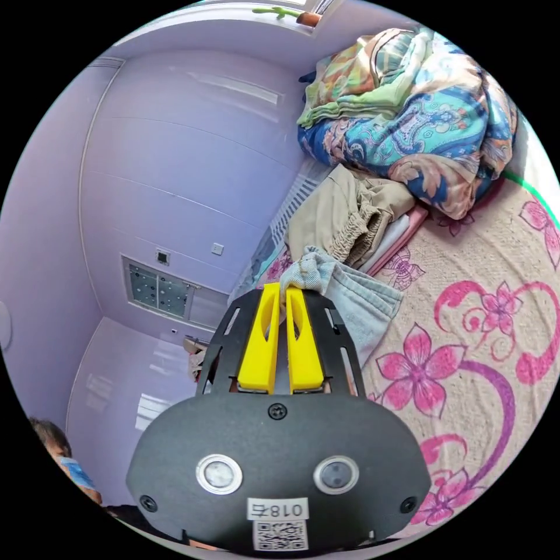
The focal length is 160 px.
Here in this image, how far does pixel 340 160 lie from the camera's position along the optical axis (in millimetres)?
441

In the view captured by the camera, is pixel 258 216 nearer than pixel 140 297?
Yes

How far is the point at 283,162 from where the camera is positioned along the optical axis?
40.81 inches

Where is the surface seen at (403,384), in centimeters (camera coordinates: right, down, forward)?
(18.4, 14.7, 18.0)

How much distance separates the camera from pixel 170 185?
3.369 feet

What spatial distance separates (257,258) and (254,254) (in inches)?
5.58

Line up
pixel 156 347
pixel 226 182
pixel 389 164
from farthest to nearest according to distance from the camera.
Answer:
pixel 156 347, pixel 226 182, pixel 389 164

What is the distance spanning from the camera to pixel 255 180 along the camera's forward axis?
1.117 m

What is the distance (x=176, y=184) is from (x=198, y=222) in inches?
15.60

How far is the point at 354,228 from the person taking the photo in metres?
0.268

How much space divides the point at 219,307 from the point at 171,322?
94.7cm

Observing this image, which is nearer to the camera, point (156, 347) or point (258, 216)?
point (258, 216)

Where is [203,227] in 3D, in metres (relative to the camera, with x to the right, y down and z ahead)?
(-0.712, -0.530, 1.330)

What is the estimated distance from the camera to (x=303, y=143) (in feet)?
2.357

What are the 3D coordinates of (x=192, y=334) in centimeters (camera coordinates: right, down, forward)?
(-146.9, 78.2, 236.3)

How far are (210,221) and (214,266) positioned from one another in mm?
489

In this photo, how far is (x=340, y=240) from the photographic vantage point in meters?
0.293

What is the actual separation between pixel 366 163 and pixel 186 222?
1.472 metres

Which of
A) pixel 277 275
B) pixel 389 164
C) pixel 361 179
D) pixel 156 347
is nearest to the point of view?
pixel 389 164

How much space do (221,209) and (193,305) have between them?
4.427ft

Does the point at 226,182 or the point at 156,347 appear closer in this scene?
the point at 226,182

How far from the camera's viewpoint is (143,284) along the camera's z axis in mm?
1691

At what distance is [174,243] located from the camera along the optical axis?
1.388 metres
